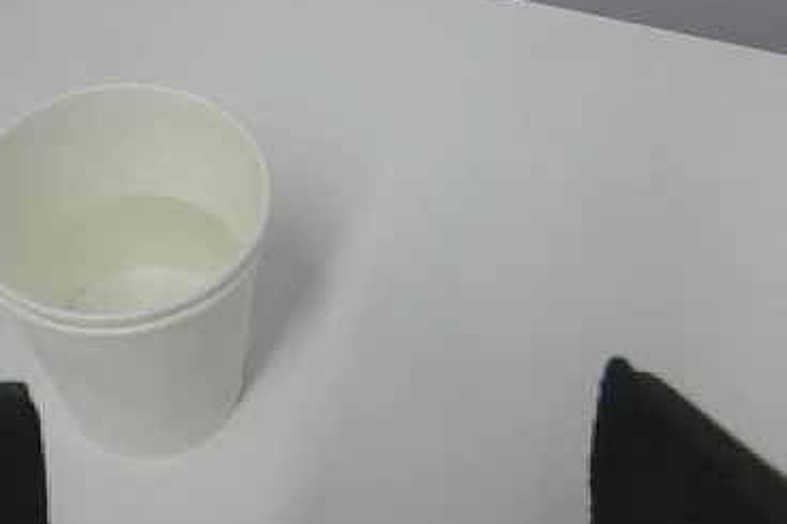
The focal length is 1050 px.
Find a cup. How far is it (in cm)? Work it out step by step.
Location: (118, 202)
Opposite edges: (47, 103), (238, 390)
Size in the image = sqrt((238 - 47)^2 + (390 - 103)^2) = 345 px
True size ≈ 9.7 cm
Distance from the camera = focal length * true size / size in the image = 1050 * 9.7 / 345 = 29.5 cm
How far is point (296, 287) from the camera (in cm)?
34.8
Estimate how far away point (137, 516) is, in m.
0.298
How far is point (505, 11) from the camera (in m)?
0.440
